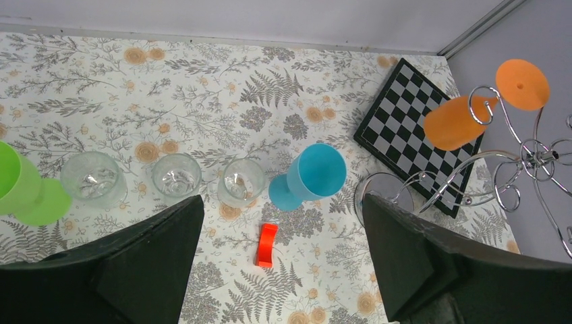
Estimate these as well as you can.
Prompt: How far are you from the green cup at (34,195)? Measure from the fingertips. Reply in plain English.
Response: The straight-line distance between the gripper tips and the green cup at (34,195) is 37.8 centimetres.

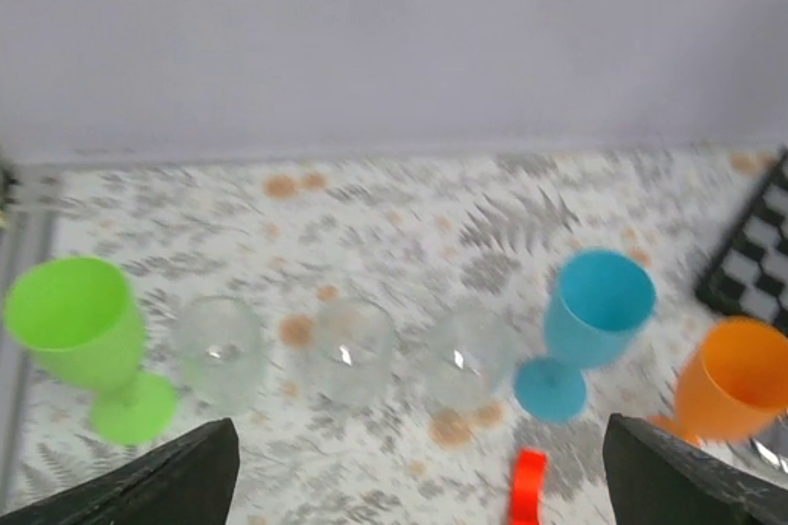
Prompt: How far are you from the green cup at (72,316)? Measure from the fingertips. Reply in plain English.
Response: The straight-line distance between the gripper tips and the green cup at (72,316) is 42.1 centimetres.

